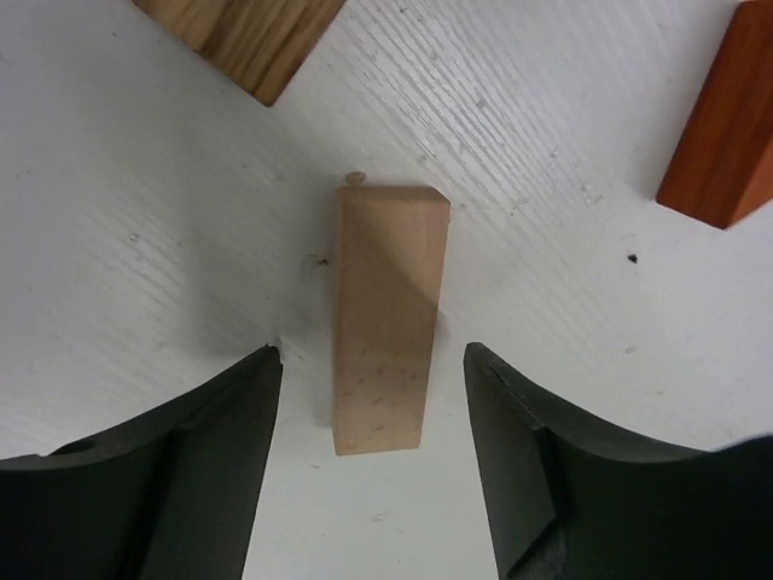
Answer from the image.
Question: Camera-to-striped tan block located at (243,38) range?
Answer: 86 millimeters

Question: if the hand moves 20 millimeters straight ahead, does it still fall short of the orange-red wedge located at (725,133)
Yes or no?
Answer: Yes

Question: How far from the tips of my gripper is the plain tan block located at (389,314)?
Answer: 19 millimeters

Question: Does the extended centerline of the gripper come within 50 millimeters of the orange-red wedge located at (725,133)? Yes or no?
Answer: No

Question: lateral offset of the striped tan block located at (243,38) from the end effector's fingertips.
Answer: 21 millimeters left

